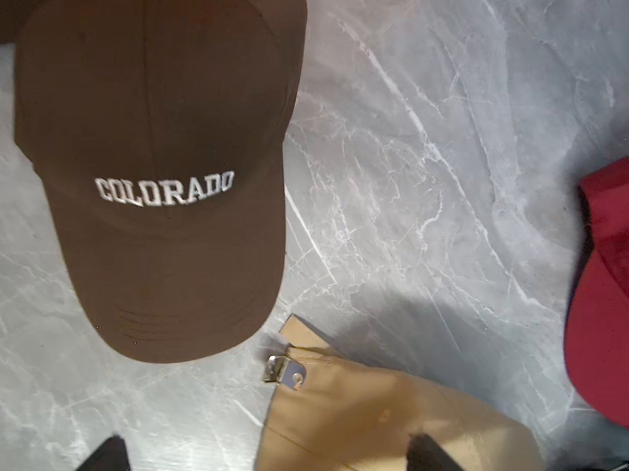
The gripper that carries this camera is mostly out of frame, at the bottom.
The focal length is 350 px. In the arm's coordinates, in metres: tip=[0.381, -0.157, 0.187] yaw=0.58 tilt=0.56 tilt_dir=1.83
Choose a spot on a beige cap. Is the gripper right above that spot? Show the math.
Beige cap: pixel (348, 465)
Going straight down, the gripper lands at: (229, 351)
Error right in the image ≈ 0.067 m
Error up in the image ≈ -0.057 m
Image right, in the arm's axes = (cos(yaw), sin(yaw)) = (cos(0.58), sin(0.58)) = (0.836, 0.548)
Image up, in the arm's axes = (-sin(yaw), cos(yaw)) = (-0.548, 0.836)
Move = error right × image right + error up × image up = 0.067 × (0.836, 0.548) + (-0.057) × (-0.548, 0.836) = (0.087, -0.011) m
Goal = tip + move = (0.381, -0.157) + (0.087, -0.011) = (0.468, -0.168) m
Length of the move = √(0.087² + (-0.011)²) = 0.088 m
Lined up (within 0.02 m)? 0.088 ≥ 0.02, so no
